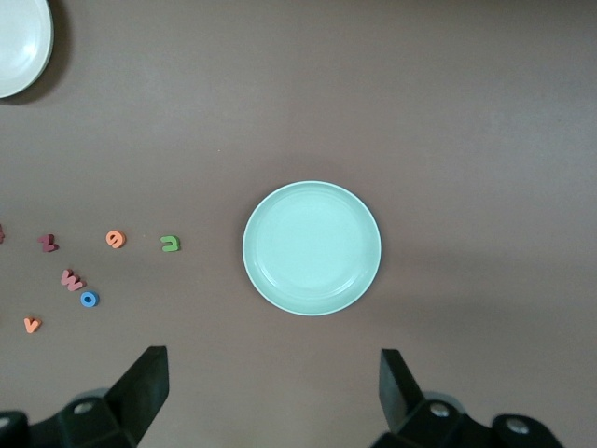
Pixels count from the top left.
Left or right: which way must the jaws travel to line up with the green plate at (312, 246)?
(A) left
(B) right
(B) right

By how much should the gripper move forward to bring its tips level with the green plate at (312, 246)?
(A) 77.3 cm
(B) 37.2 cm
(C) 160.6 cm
(B) 37.2 cm

